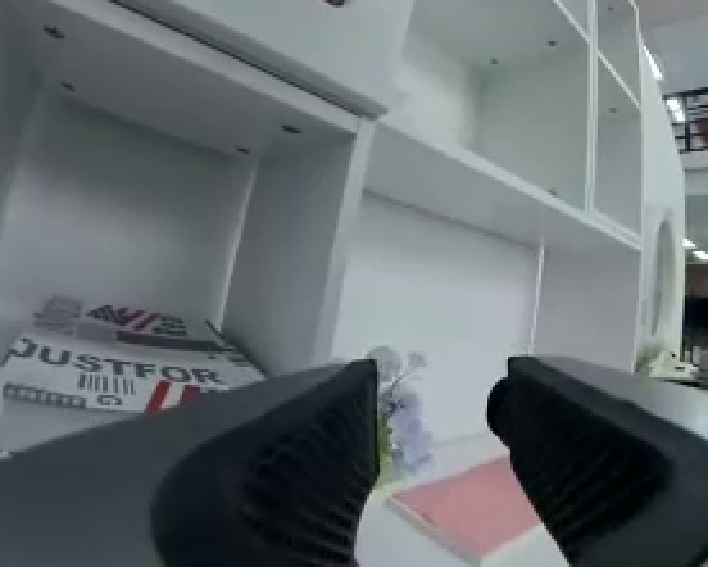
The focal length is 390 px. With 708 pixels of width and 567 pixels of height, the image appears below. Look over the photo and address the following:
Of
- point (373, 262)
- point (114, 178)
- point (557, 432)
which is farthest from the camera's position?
point (373, 262)

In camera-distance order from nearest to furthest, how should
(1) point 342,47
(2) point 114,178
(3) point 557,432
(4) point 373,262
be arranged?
(3) point 557,432 → (1) point 342,47 → (2) point 114,178 → (4) point 373,262

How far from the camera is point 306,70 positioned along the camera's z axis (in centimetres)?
22.0

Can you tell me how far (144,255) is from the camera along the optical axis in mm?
408

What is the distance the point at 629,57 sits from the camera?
0.595 metres

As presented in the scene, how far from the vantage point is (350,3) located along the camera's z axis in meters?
0.221

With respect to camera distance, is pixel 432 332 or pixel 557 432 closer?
pixel 557 432

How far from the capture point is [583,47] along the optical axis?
0.464 meters

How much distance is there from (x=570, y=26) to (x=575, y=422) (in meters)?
0.606

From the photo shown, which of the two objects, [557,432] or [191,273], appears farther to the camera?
[191,273]

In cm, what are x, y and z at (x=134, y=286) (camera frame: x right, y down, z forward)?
(-23.2, 1.1, 40.7)

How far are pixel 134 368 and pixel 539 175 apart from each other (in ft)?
1.790

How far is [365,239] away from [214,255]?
0.644 ft

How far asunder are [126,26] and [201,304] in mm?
319

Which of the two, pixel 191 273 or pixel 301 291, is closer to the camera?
pixel 301 291

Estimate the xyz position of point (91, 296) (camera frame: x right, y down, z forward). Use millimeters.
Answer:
(-270, 25, 386)

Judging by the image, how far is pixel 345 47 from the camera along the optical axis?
0.747 ft

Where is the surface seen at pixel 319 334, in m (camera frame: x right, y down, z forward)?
(-0.024, 0.035, 0.276)

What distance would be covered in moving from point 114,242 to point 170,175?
91 millimetres

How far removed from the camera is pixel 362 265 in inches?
21.08

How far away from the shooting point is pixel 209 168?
0.426 metres

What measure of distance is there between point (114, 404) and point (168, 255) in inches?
10.18

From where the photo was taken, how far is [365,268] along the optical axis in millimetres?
539
